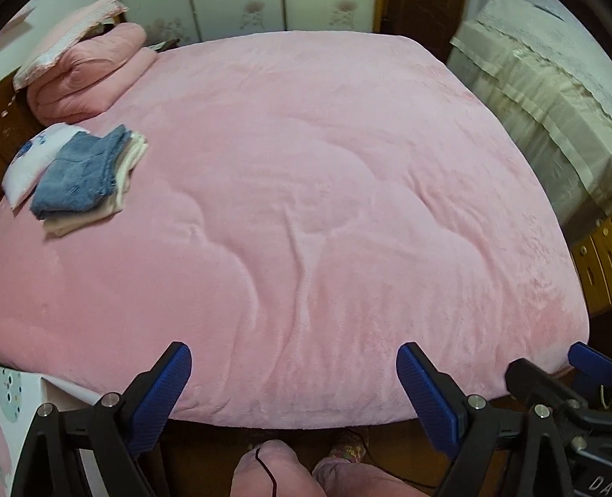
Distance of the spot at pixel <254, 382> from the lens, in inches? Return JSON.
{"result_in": 13.7}
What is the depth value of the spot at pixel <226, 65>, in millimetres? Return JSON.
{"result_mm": 931}
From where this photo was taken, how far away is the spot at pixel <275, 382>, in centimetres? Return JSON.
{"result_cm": 34.8}
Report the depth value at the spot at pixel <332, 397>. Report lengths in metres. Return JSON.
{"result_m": 0.339}
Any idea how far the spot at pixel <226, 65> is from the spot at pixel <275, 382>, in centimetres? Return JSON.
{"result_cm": 120.4}
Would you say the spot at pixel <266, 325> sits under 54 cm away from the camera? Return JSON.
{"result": true}
